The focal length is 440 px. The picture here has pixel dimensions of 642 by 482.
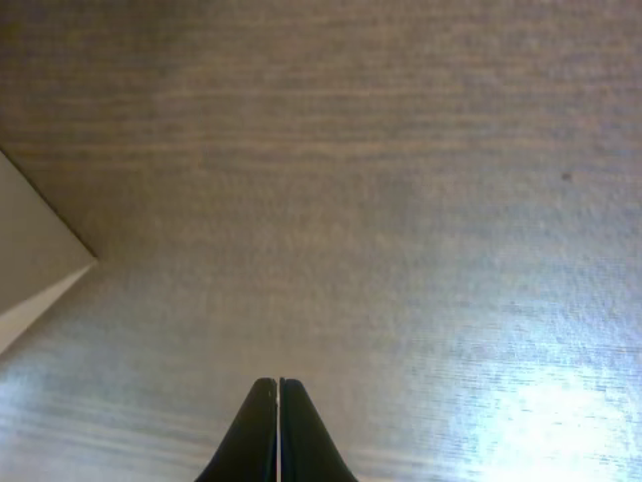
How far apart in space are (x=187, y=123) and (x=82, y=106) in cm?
5.2

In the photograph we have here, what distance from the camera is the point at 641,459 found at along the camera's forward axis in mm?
209

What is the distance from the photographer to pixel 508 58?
0.545 feet

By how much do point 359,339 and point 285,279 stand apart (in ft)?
0.15

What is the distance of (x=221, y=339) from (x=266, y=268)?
47mm

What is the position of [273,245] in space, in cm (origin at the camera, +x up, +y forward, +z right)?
(-0.2, 19.9, -2.2)

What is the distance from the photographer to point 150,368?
228 mm

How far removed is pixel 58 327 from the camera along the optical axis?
228 millimetres

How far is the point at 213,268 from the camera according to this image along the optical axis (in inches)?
8.11

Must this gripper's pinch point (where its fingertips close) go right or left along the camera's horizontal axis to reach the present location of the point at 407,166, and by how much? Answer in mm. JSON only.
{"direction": "right", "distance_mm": 44}

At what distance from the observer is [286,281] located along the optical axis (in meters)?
0.20

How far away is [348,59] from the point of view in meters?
0.17

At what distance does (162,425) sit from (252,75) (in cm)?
19.4

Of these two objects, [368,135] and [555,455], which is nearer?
[368,135]

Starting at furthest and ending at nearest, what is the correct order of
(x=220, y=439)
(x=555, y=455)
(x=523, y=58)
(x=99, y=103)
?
1. (x=220, y=439)
2. (x=555, y=455)
3. (x=99, y=103)
4. (x=523, y=58)

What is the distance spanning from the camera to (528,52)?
6.49 inches

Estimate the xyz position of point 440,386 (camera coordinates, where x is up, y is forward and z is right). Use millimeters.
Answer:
(-68, 210, 56)

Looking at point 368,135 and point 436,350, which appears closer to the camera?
point 368,135

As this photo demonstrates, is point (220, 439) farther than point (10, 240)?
Yes

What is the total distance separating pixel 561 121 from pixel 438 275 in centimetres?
7.5

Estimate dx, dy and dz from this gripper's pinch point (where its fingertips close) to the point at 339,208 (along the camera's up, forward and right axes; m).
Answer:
(0.049, 0.096, 0.017)

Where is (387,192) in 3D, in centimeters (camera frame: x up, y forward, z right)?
(2.0, 18.6, 2.7)

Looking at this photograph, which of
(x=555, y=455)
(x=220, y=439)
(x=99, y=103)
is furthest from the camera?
(x=220, y=439)

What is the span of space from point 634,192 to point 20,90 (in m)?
0.27

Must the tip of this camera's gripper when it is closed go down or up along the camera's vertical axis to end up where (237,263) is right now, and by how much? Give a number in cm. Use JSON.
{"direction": "up", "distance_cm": 2.4}

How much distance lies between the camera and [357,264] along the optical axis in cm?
19.7

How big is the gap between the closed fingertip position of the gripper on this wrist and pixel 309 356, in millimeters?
121
